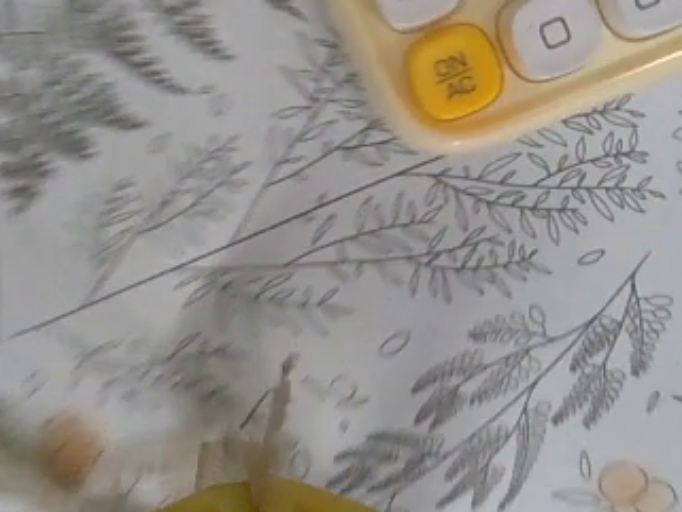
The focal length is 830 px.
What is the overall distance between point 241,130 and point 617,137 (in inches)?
3.18

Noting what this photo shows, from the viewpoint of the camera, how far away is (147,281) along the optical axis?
197 millimetres

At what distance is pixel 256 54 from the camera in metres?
0.181

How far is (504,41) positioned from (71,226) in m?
0.108

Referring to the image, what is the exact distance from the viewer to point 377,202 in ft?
0.618

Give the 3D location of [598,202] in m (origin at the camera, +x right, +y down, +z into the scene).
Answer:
(0.055, -0.012, 0.185)

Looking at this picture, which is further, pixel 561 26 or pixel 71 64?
pixel 71 64

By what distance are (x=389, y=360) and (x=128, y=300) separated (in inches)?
2.53

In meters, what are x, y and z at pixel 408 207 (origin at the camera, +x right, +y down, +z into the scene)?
(0.015, -0.011, 0.188)

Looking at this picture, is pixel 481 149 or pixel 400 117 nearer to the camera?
pixel 400 117

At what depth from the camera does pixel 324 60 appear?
0.593 feet

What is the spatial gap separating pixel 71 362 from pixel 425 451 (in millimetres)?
90

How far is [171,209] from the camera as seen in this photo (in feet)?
0.631

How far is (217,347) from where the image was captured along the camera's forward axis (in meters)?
0.200

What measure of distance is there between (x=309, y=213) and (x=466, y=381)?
53mm

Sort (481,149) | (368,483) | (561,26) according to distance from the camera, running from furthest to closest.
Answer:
1. (368,483)
2. (481,149)
3. (561,26)

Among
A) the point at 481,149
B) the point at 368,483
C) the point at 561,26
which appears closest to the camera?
the point at 561,26

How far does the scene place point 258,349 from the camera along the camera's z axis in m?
0.200

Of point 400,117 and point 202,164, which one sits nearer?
point 400,117

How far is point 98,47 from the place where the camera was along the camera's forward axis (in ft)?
0.601

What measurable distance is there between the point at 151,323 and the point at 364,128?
0.229 ft

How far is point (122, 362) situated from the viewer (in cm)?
20.4

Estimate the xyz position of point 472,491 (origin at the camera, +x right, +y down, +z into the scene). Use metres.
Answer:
(0.031, 0.056, 0.205)
